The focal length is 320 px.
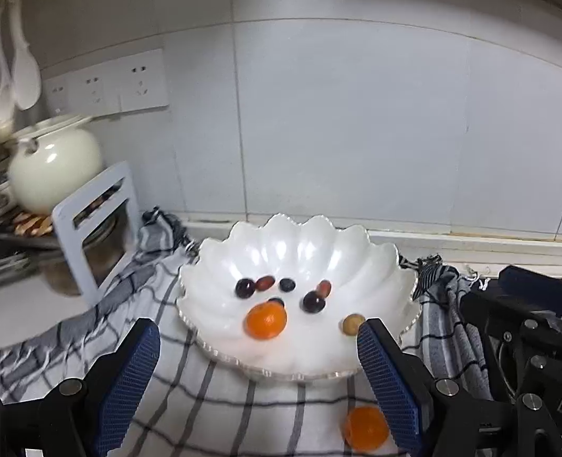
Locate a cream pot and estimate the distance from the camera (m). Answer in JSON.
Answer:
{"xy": [55, 170], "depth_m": 0.354}

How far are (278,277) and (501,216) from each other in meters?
0.395

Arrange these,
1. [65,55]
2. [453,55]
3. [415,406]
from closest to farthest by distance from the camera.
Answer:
[415,406], [453,55], [65,55]

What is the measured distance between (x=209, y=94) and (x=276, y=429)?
0.431m

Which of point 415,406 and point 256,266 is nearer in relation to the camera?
point 415,406

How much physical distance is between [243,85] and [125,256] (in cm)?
32.3

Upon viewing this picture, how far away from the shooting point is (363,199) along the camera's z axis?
48.6 centimetres

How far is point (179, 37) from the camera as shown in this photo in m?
0.387

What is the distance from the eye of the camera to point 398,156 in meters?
0.443

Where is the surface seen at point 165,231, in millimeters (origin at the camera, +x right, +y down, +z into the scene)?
(-187, 5, 497)

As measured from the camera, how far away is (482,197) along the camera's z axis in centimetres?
45.2

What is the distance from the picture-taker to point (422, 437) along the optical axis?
6.2 centimetres

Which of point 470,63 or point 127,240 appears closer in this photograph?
point 470,63

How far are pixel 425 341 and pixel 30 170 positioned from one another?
0.553m

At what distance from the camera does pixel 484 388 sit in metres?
0.246

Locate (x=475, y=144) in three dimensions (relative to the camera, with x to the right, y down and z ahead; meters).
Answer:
(0.295, -0.127, 0.413)

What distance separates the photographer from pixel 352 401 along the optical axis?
291mm

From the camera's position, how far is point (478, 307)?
141mm
